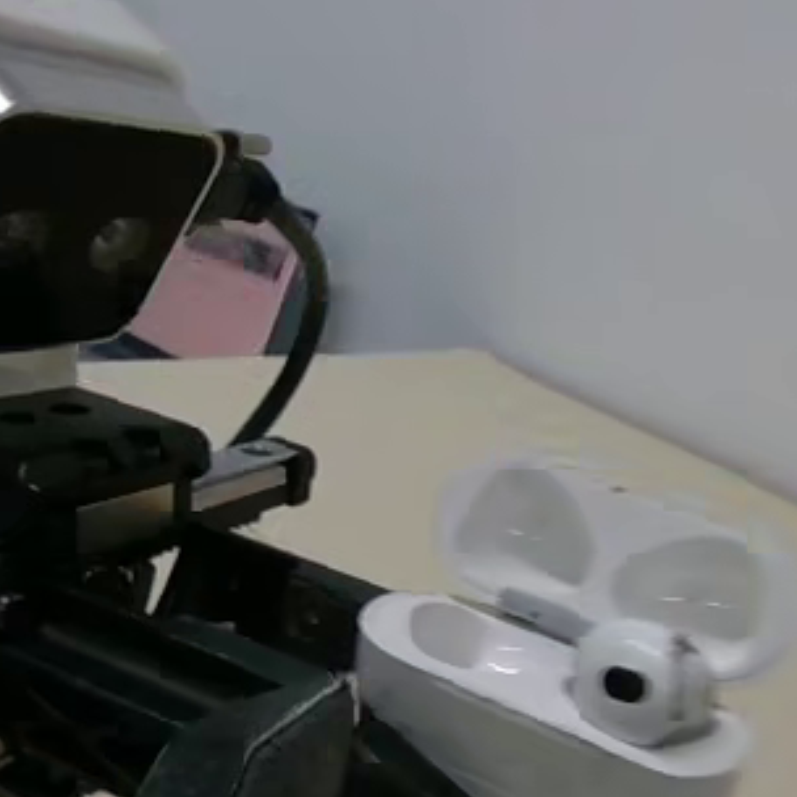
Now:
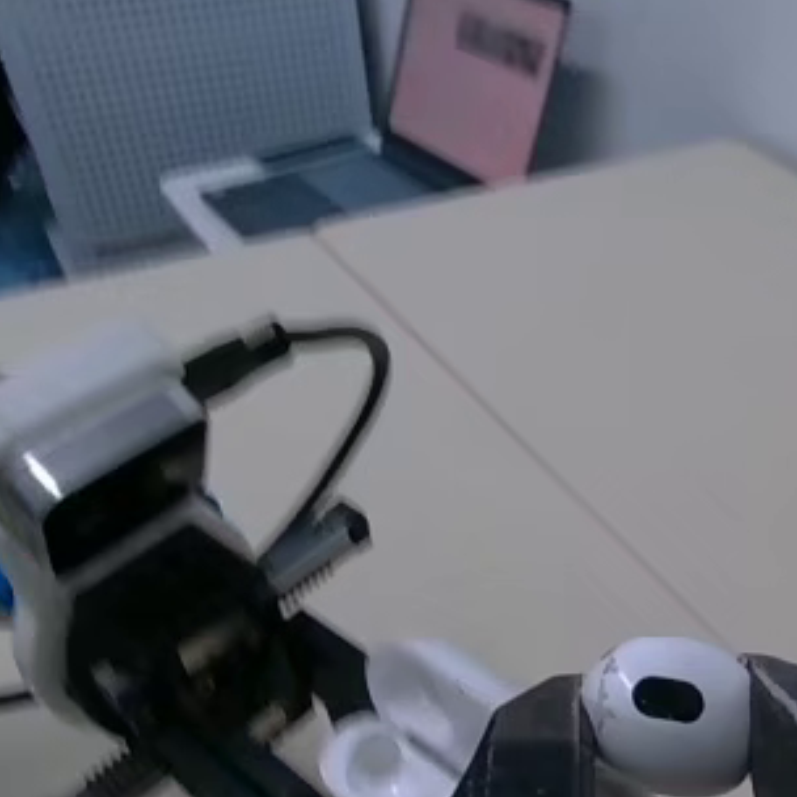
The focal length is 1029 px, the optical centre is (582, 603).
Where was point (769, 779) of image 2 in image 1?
on the gripper
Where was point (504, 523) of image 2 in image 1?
hidden
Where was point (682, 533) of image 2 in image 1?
hidden
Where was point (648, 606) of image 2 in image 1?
hidden
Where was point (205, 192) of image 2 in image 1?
out of view
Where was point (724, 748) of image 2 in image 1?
on the gripper
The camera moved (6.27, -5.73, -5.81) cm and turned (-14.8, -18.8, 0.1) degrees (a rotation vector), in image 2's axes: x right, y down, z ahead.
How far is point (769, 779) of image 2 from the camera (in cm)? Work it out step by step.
In image 1: it moves with the camera, so can't triangulate
Estimated depth ≈ 8.6 cm
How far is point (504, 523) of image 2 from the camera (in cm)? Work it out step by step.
In image 1: hidden, so can't triangulate
Estimated depth ≈ 48.4 cm
